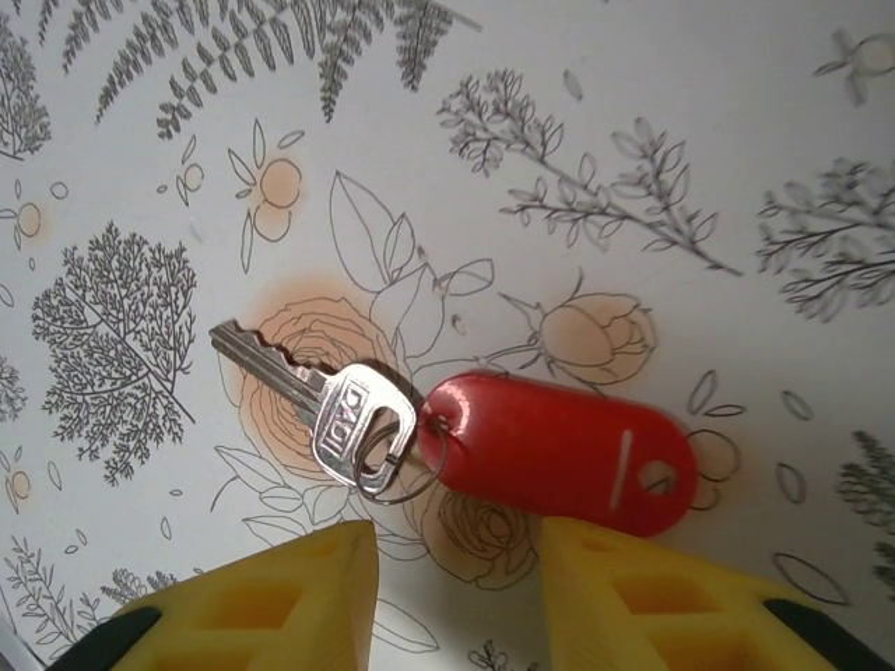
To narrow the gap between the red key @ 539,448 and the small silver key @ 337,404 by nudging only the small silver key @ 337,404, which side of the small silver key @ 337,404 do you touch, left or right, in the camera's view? left
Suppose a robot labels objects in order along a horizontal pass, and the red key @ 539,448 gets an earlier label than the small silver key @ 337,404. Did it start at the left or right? right
